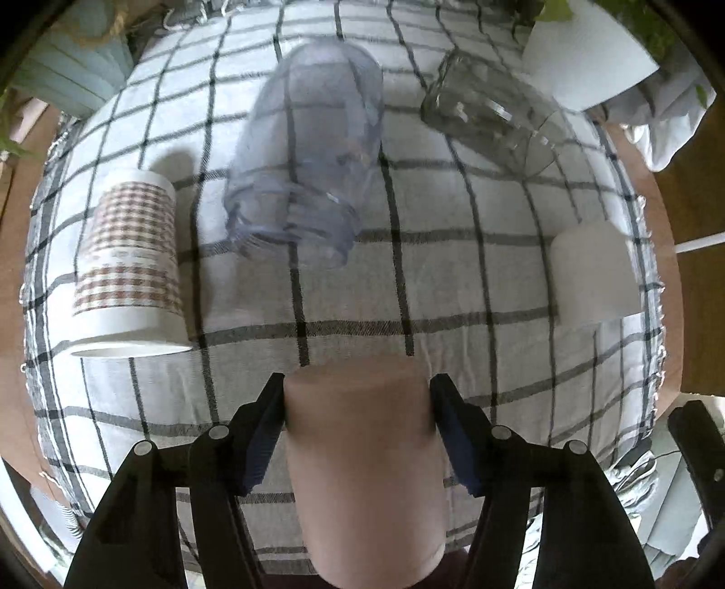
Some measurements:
In camera coordinates, the pink cup at (365, 467) has a depth of 8.9 centimetres.
The additional distance from the camera to the spot at (551, 177), beyond the spot at (350, 292), is 2.5 centimetres.
The camera sees the spot at (269, 414) at a depth of 9.5 centimetres.
